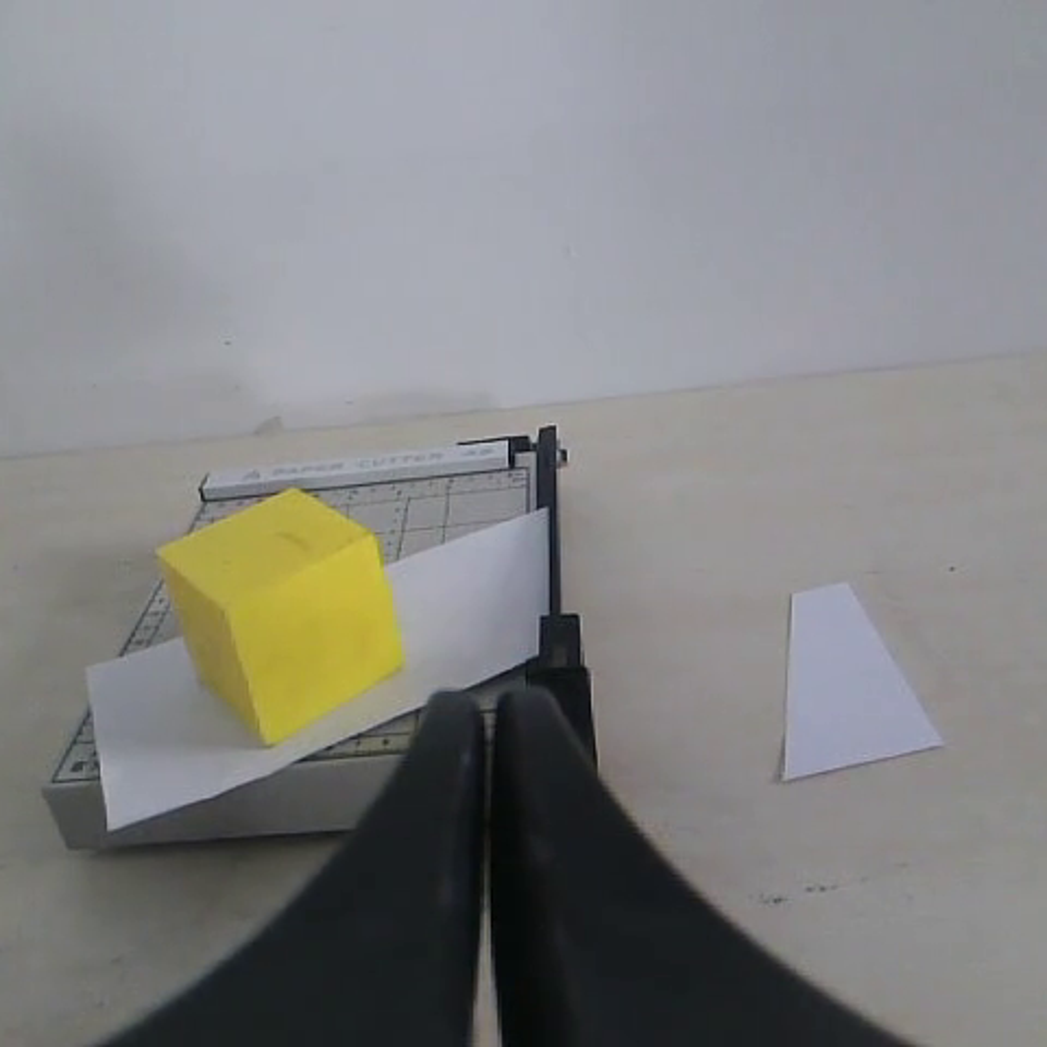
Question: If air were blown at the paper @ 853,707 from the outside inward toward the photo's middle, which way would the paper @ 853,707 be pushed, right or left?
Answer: left

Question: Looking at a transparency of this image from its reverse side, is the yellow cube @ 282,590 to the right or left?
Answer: right

